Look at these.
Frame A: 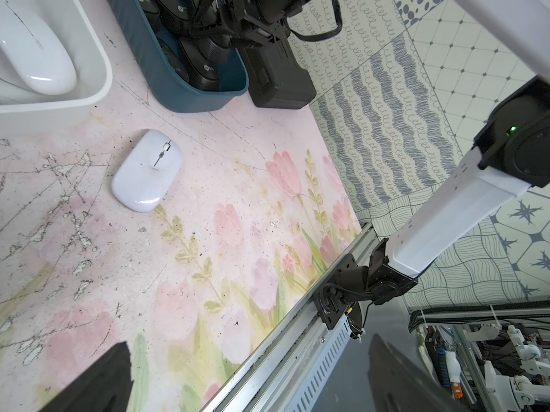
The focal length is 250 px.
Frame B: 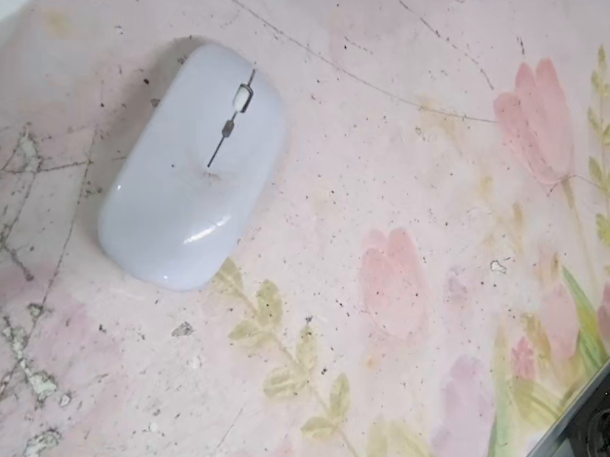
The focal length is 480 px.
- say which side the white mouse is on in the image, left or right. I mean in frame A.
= left
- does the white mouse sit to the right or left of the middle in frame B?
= left
